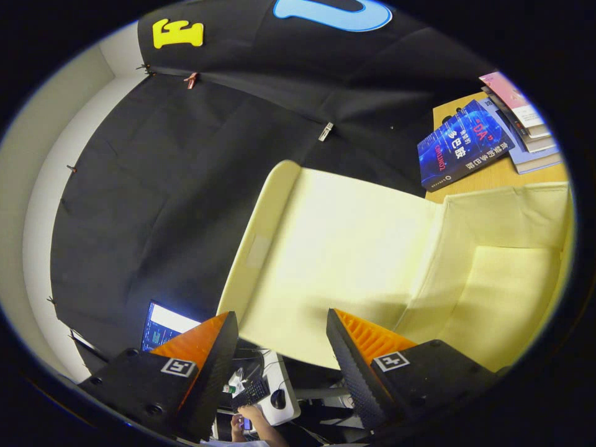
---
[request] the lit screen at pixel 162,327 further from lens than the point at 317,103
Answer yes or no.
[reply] No.
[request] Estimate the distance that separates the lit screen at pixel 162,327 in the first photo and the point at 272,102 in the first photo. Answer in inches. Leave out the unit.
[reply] 43.9
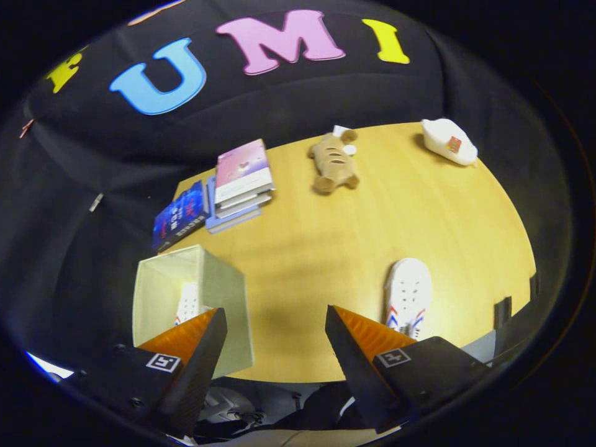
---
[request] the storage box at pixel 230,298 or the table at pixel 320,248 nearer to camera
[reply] storage box
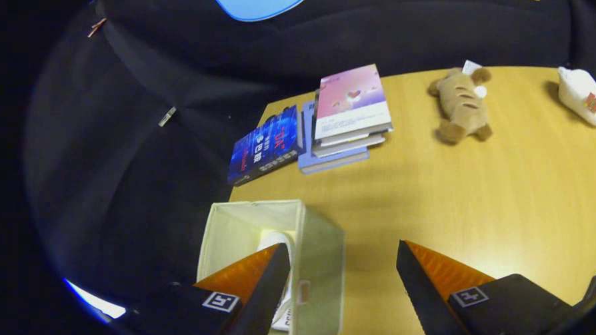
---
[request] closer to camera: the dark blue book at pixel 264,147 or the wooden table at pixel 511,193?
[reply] wooden table
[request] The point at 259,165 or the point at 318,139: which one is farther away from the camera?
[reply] point at 259,165
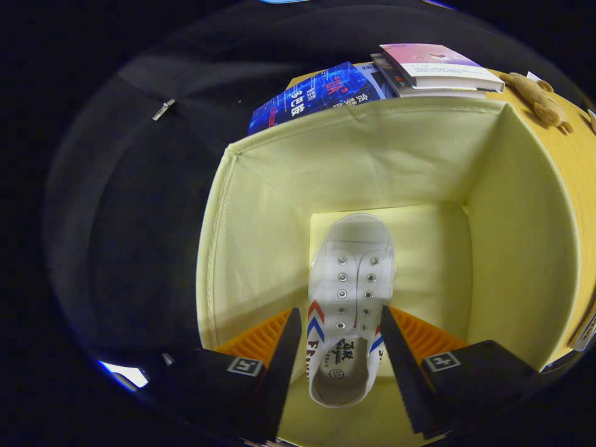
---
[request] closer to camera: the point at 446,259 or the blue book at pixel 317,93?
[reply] point at 446,259
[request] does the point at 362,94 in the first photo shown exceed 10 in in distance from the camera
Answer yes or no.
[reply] Yes.
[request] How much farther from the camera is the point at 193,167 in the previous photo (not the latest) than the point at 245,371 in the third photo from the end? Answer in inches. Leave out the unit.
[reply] 23.0
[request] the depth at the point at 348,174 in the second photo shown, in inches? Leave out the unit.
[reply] 19.4
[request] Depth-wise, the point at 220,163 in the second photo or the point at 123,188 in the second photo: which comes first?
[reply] point at 220,163 in the second photo
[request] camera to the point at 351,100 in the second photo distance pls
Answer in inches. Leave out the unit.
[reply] 23.7
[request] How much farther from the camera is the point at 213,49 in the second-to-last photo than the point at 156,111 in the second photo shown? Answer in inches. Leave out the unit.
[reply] 6.4
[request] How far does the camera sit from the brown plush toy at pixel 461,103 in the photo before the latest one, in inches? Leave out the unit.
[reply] 13.4
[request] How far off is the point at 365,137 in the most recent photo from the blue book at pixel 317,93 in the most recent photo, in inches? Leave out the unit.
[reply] 10.9
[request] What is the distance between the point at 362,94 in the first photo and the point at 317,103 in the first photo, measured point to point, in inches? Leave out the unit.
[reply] 7.9
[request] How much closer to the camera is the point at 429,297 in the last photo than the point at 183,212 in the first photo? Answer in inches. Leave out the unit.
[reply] 19.6
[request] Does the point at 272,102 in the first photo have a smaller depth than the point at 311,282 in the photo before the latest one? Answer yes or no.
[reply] No.
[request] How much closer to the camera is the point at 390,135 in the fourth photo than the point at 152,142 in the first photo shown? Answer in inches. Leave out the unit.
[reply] 21.4
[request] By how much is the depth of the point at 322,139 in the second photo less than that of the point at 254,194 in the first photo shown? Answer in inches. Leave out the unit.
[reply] 5.8
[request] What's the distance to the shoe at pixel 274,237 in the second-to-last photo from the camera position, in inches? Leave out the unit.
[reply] 17.7
